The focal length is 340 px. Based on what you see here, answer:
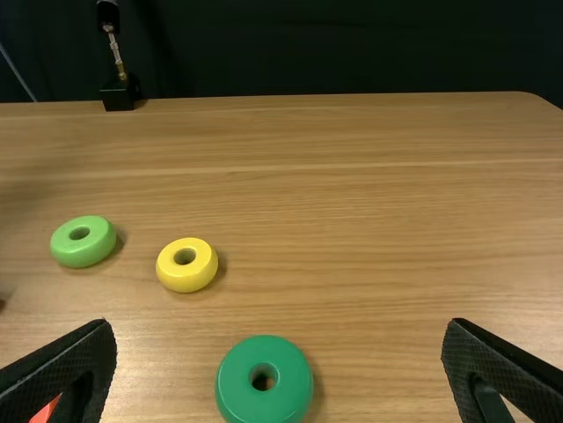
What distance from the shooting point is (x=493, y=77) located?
643mm

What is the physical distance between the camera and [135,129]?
500 mm

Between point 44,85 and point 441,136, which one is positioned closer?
point 441,136

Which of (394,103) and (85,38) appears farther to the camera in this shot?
(85,38)

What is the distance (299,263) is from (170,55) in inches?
20.98

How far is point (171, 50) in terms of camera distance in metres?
0.636

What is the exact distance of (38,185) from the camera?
0.391 meters

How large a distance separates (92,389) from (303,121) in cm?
47.1

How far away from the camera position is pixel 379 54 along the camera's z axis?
2.053 feet

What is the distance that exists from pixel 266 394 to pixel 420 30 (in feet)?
2.120

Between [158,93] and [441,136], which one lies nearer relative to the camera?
[441,136]

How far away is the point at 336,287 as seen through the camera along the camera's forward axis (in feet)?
0.898

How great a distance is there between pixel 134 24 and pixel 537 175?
2.196ft

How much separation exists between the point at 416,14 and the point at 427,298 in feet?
1.756

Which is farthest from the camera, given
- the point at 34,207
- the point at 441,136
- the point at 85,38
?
the point at 85,38

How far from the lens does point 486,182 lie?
38.3cm

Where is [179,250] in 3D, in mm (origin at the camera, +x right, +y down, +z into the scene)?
(-79, 31, 280)

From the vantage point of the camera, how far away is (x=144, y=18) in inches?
23.78

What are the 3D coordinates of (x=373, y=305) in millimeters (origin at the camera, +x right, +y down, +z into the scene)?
(75, 71, 260)

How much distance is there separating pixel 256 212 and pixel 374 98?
35.4cm

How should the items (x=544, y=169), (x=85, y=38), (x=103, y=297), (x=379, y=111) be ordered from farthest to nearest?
(x=85, y=38) > (x=379, y=111) > (x=544, y=169) > (x=103, y=297)

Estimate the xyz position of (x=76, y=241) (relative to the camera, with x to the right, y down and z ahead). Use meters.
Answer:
(-0.171, 0.024, 0.290)

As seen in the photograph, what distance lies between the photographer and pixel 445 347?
3.66 inches
